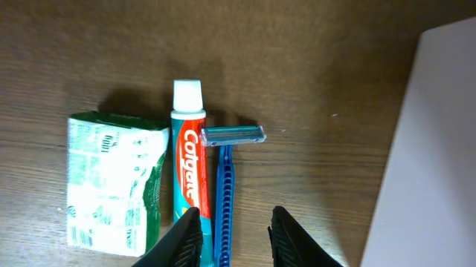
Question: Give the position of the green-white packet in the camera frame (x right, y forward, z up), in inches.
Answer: -2.8, 5.5, -0.2

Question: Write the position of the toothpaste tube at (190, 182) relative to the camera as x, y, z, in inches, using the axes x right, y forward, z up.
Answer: -1.2, 6.1, -1.2

